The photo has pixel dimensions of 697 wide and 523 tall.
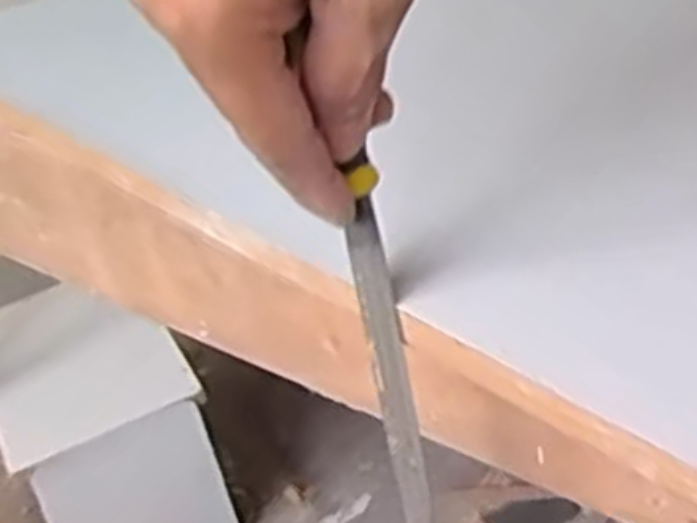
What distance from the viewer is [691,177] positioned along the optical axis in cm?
45.1

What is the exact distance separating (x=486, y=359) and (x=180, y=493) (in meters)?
1.020

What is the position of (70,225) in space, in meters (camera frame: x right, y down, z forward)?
(-0.159, -0.022, 0.648)

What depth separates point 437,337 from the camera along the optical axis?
38.5cm

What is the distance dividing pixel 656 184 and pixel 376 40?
0.638 feet

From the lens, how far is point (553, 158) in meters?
0.469

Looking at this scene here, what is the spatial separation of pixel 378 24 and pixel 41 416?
101.6 cm

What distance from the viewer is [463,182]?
18.32 inches

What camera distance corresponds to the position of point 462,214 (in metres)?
0.443

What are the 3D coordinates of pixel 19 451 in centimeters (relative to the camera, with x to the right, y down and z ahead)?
(-34.1, 20.1, 119.2)

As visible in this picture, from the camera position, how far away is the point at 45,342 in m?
1.356

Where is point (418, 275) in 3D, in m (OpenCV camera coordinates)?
(0.028, 0.006, 0.412)

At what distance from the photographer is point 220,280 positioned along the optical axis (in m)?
0.581

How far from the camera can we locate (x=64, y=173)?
624mm

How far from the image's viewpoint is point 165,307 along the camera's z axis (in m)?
0.632
